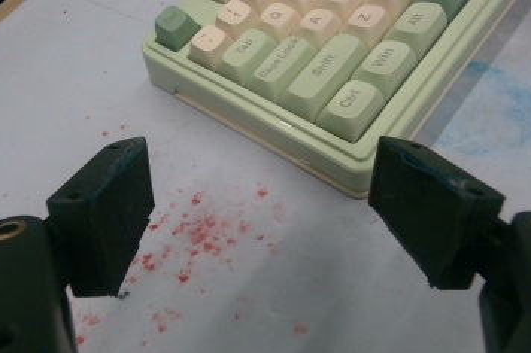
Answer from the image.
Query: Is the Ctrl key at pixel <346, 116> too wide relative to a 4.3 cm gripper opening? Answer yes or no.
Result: no
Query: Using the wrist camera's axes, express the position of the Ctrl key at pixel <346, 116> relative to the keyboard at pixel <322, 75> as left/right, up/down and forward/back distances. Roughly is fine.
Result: 1 cm to the right, then 2 cm down, then 1 cm back
